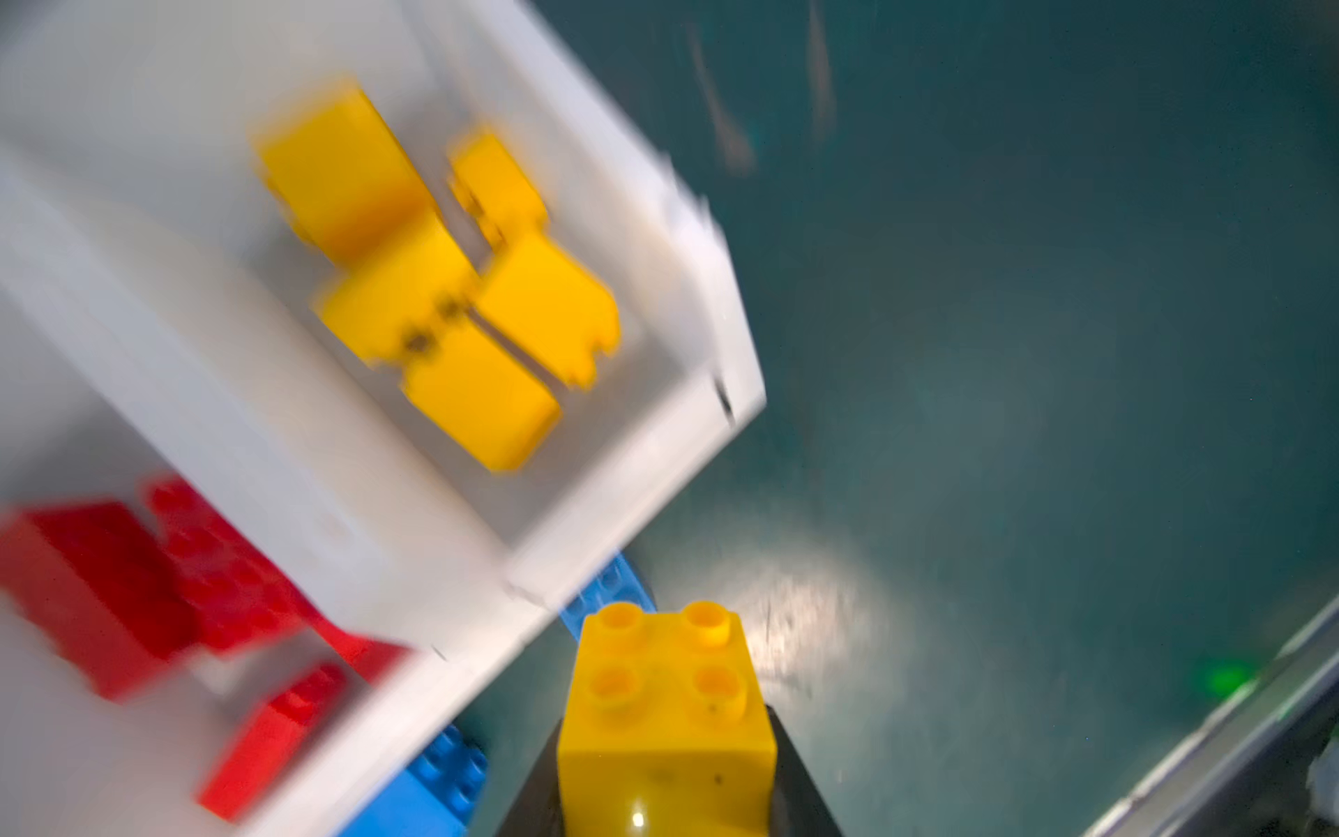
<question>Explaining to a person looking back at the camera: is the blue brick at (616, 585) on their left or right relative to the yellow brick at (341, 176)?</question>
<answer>left</answer>
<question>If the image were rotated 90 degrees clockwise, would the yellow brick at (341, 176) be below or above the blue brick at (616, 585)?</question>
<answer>above</answer>
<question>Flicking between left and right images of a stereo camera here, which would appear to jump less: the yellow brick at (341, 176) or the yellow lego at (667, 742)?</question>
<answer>the yellow brick</answer>
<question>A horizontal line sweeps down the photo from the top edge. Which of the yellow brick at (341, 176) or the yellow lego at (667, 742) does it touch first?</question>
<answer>the yellow brick</answer>
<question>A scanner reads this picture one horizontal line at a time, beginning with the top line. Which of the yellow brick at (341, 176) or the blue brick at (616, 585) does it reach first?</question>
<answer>the yellow brick</answer>
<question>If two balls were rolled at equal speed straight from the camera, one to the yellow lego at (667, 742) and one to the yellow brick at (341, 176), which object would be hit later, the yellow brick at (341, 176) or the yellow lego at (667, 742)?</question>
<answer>the yellow brick</answer>
